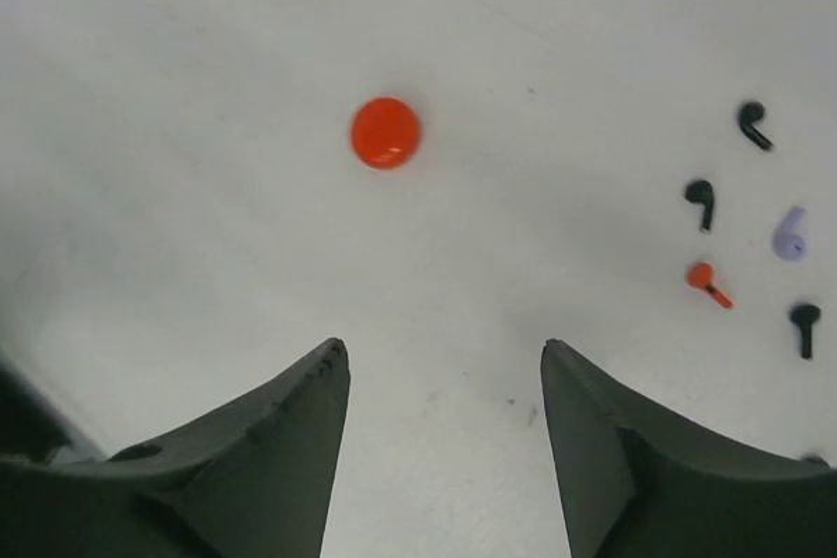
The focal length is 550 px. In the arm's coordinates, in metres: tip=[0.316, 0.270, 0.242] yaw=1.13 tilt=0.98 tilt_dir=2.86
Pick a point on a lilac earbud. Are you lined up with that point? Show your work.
Lilac earbud: pixel (790, 246)
Spot straight below the gripper: (522, 338)
Offset right in the image ≈ 0.161 m
Offset up in the image ≈ 0.056 m
Image right, in the arm's axes = (cos(yaw), sin(yaw)) = (cos(1.13), sin(1.13)) = (0.427, 0.904)
Image up, in the arm's axes = (-sin(yaw), cos(yaw)) = (-0.904, 0.427)
Move = offset right × image right + offset up × image up = 0.161 × (0.427, 0.904) + 0.056 × (-0.904, 0.427) = (0.018, 0.169) m
Goal = tip + move = (0.316, 0.270) + (0.018, 0.169) = (0.334, 0.439) m
Distance to move = √(0.018² + 0.169²) = 0.170 m
Lined up (within 0.02 m)? 0.170 ≥ 0.02, so no
